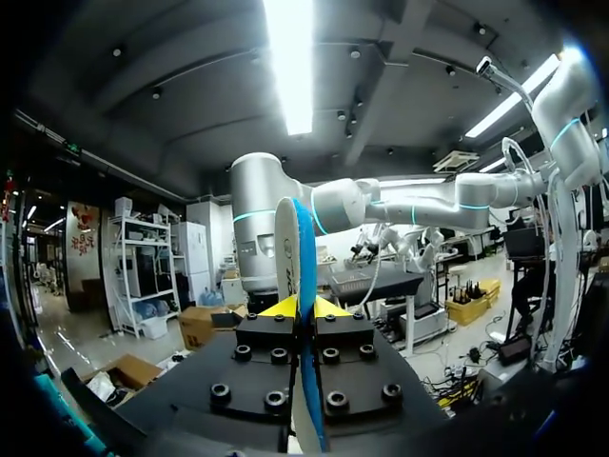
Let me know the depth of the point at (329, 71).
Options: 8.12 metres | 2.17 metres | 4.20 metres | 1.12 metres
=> 2.17 metres
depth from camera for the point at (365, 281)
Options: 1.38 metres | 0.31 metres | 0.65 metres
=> 1.38 metres
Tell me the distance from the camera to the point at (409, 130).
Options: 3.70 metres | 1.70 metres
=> 3.70 metres
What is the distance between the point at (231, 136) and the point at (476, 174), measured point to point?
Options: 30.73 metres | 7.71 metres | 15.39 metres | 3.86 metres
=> 3.86 metres
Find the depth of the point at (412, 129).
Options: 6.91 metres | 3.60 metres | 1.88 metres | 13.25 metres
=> 3.60 metres
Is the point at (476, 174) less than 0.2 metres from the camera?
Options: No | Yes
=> No
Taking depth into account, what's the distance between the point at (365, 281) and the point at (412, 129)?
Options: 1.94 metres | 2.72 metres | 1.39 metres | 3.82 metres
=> 3.82 metres
